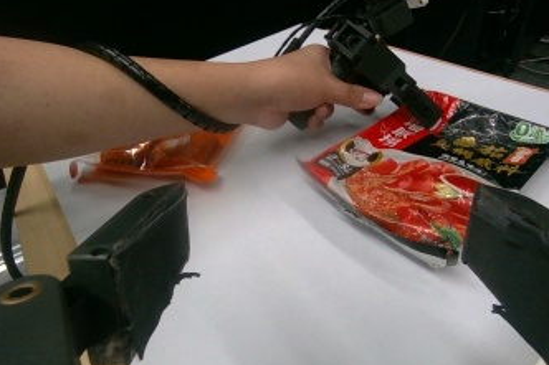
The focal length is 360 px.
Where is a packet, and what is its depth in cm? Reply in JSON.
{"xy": [181, 156], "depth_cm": 36.7}
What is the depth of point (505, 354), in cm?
21.0
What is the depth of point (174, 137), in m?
0.387
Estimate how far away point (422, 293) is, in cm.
24.6
